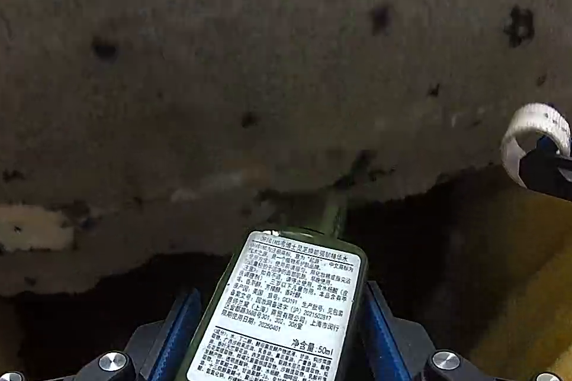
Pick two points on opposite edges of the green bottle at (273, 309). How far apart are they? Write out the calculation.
True span ≈ 3.9 cm
Endpoints: (216, 287), (353, 340)
Span in the image = √((353 - 216)² + (340 - 287)²) = 147 px
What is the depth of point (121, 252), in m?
0.207
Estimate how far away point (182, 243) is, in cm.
23.1
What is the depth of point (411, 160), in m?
0.230
